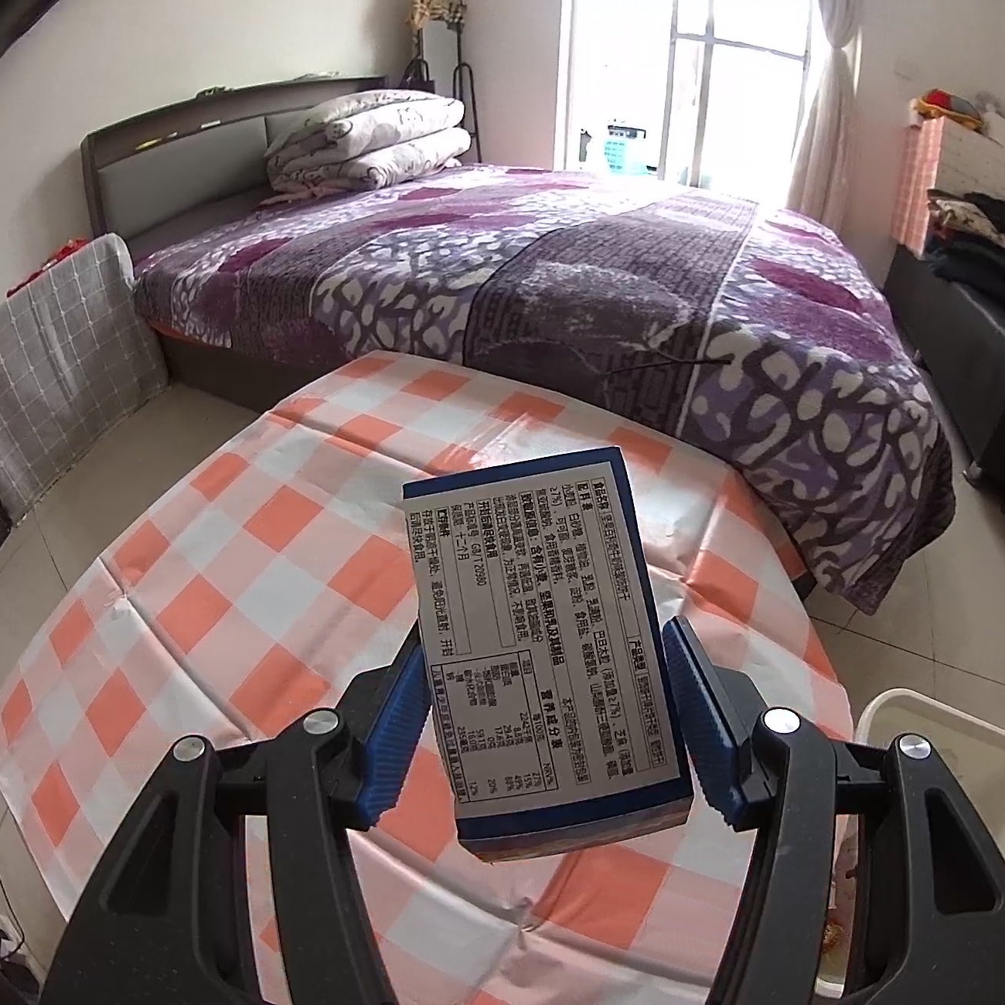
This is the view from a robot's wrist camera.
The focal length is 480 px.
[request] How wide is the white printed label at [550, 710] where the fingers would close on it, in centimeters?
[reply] Approximately 5.0 cm.
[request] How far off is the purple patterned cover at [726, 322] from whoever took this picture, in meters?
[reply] It's 0.441 m away.
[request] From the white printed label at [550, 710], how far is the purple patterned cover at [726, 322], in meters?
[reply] About 0.457 m.
